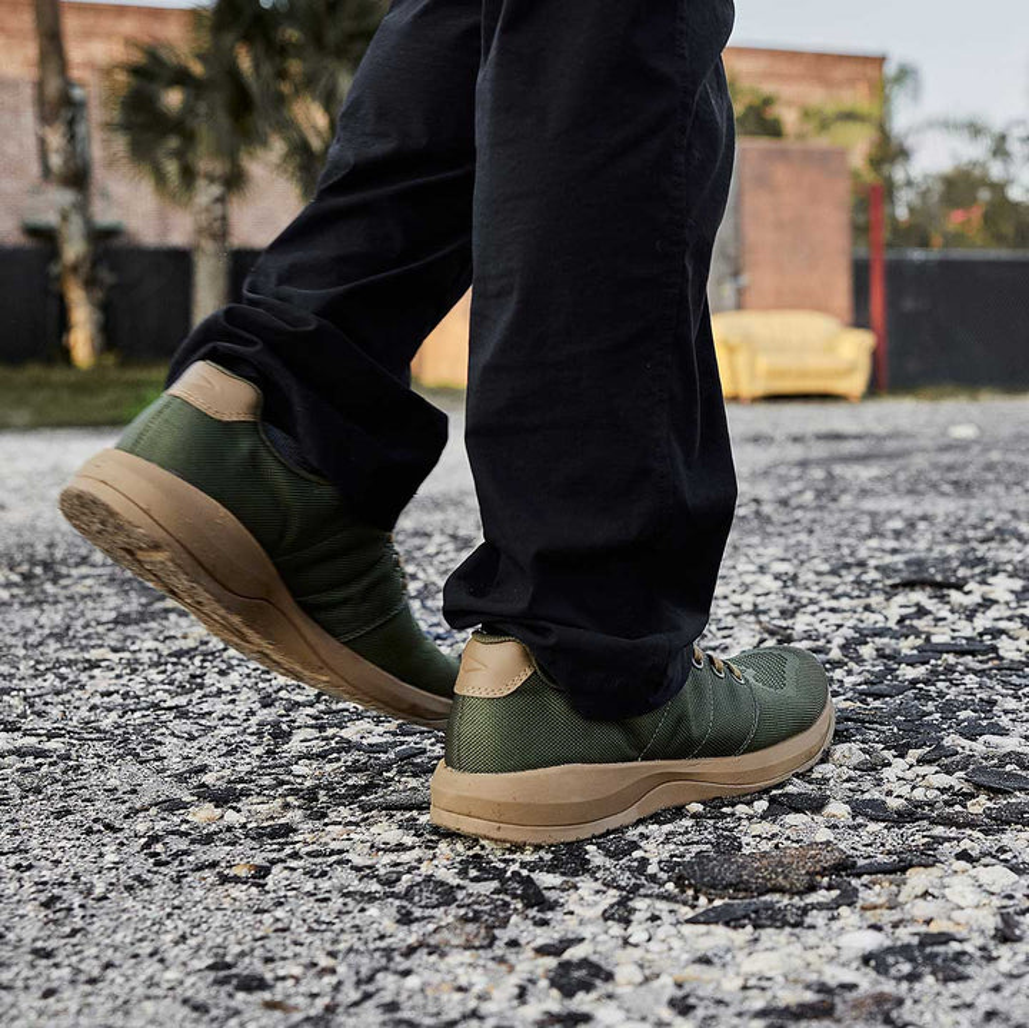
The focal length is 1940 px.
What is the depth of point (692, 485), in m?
1.33
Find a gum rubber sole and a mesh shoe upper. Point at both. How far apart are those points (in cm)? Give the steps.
Gum rubber sole: at (610, 789), depth: about 133.0 cm
Mesh shoe upper: at (643, 737), depth: about 133.7 cm
Offset in the image plane: about 4.2 cm
Depth offset = 133.7 - 133.0 = 0.7 cm
Total distance = sqrt(offset in the image plane^2 + depth offset^2) = sqrt(4.2^2 + 0.7^2) = 4.3 cm
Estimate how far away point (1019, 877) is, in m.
1.30
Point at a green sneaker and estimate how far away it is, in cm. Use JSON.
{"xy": [626, 758], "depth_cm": 133.4}
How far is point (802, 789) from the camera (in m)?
1.36
